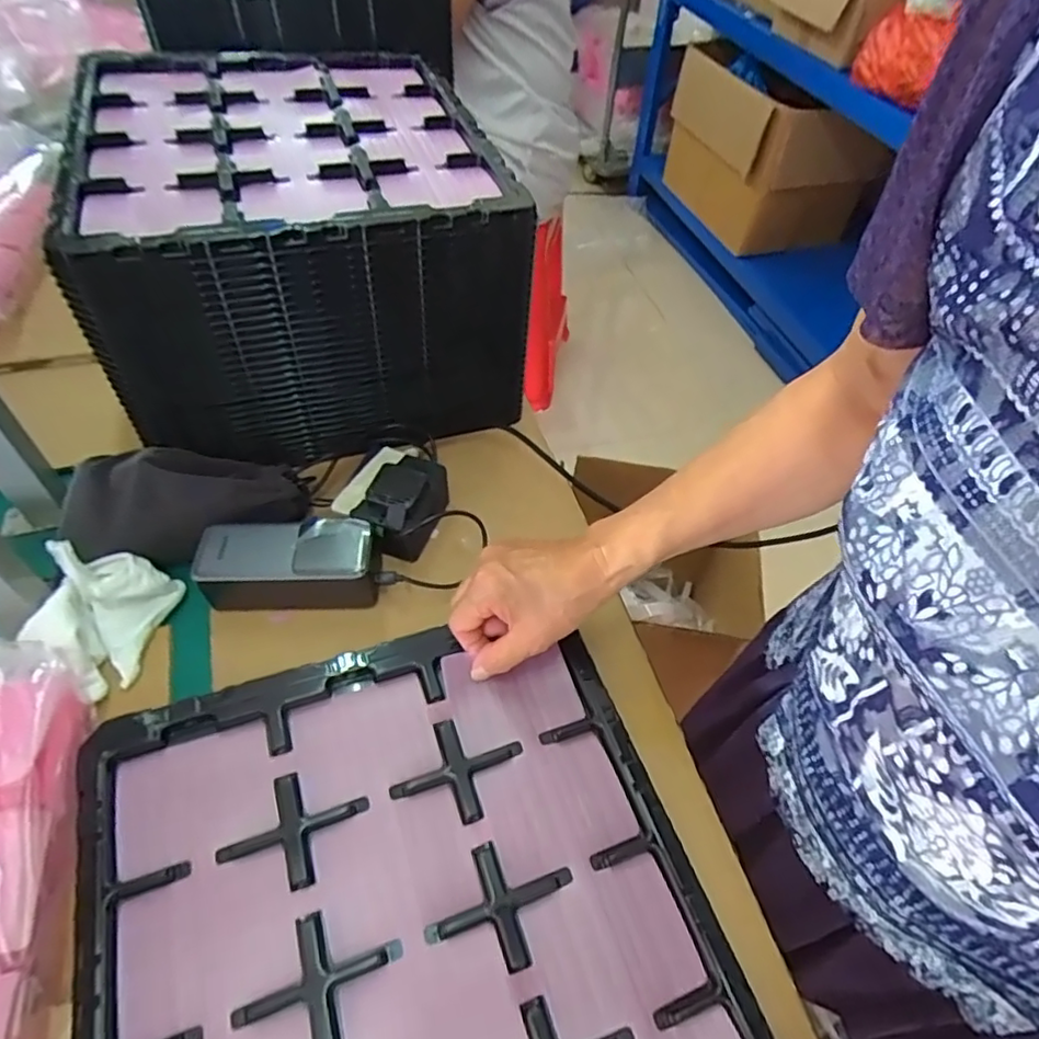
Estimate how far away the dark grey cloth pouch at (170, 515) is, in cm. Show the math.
Endpoints: (65, 493), (307, 514)
Real size ≈ 19.9 cm
Size in pixels = √((307 − 65)² + (514 − 493)²) = 243 px
Focal length ≈ 640 px
Depth = focal length × real size / size in pixels = 640 × 19.9 / 243 = 52.4 cm
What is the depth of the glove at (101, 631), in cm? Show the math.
Endpoints: (164, 572), (89, 701)
Real size ≈ 10.7 cm
Size in pixels = √((164 − 89)² + (701 − 572)²) = 149 px
Depth = focal length × real size / size in pixels = 640 × 10.7 / 149 = 46.0 cm
